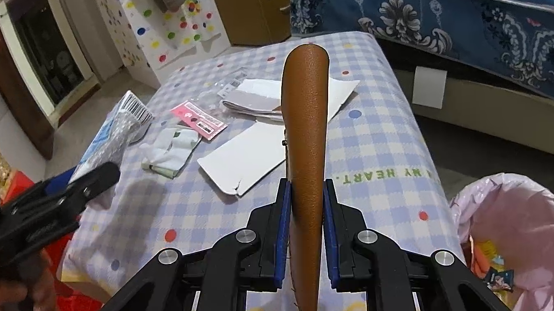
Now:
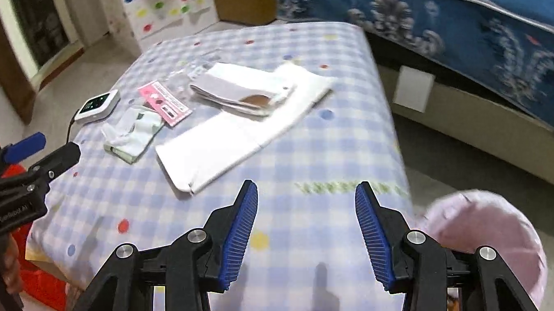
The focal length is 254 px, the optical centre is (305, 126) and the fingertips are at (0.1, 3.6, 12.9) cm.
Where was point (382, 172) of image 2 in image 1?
[413, 158]
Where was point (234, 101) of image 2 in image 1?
[268, 111]
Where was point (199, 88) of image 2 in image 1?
[232, 103]
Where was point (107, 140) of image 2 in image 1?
[146, 160]
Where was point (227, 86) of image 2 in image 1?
[259, 99]
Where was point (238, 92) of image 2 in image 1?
[270, 103]
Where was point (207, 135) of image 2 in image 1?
[246, 143]
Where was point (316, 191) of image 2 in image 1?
[355, 180]
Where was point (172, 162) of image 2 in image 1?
[215, 171]
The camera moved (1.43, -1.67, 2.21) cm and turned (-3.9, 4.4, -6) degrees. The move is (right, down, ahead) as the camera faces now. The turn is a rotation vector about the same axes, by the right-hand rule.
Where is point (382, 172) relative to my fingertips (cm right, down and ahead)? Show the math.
Same point in image 1: (413, 158)
Lens distortion: small
With the camera's turn undone = (413, 158) rotated by (3.9, -4.4, 6) degrees = (387, 150)
Disparity in y = 150 - 172 = -22 px
Pixels from centre = 150 - 126 = 24 px
Depth = (focal length * move down - pixels from centre * move ahead) / disparity = (254 * (-1.67) - 24 * 2.21) / (-22) = (-424.18 - 53.04) / (-22) = -477.22 / (-22) = 21.7 cm
Right of the camera ~ 6.9 cm
Down from the camera ~ 4.1 cm
Offset = (right, down, depth) - fingertips = (6.9, 4.1, 21.7) - (0.1, 3.6, 12.9) = (6.8, 0.5, 8.8) cm
Would closing now pinch that exact spot? no
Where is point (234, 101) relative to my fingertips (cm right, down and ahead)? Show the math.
Same point in image 1: (268, 111)
Lens distortion: too large to triangulate
Depth ~ 27.9 cm
Right of the camera ~ -8.1 cm
Down from the camera ~ -2.8 cm
Offset = (right, down, depth) - fingertips = (-8.1, -2.8, 27.9) - (0.1, 3.6, 12.9) = (-8.2, -6.4, 15.0) cm
Would closing now pinch that exact spot? no
